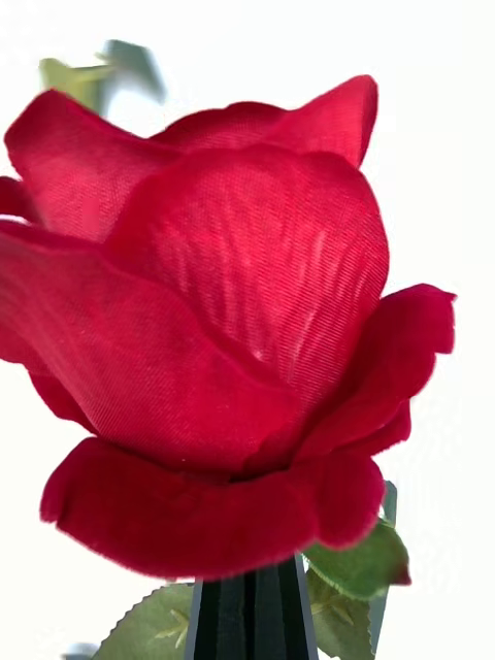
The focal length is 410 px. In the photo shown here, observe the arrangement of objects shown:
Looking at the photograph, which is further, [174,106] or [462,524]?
[462,524]

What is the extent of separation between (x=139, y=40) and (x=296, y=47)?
104 millimetres

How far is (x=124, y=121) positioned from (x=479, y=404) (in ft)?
1.094

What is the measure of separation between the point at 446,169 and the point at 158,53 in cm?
22.1

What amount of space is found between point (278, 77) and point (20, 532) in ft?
1.162

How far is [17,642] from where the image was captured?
10.90 inches

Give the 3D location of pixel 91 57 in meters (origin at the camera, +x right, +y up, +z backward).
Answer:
(-0.094, 0.170, -0.249)

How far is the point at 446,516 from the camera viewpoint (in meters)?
0.326

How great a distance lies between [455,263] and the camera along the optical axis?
0.307m

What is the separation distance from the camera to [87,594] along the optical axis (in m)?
0.283

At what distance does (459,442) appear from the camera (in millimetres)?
321

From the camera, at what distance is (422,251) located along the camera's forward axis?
30.1 centimetres

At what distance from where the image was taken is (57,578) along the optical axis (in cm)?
27.8

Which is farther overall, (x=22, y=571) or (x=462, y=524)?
(x=462, y=524)

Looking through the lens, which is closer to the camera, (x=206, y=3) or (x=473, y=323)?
(x=206, y=3)

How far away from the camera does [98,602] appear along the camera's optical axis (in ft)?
0.937

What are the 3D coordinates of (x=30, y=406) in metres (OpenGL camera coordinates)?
(-0.138, -0.049, -0.263)

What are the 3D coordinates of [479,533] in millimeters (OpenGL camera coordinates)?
(197, -169, -334)

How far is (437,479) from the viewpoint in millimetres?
320

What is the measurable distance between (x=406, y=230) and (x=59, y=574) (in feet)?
1.147

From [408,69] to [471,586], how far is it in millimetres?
414
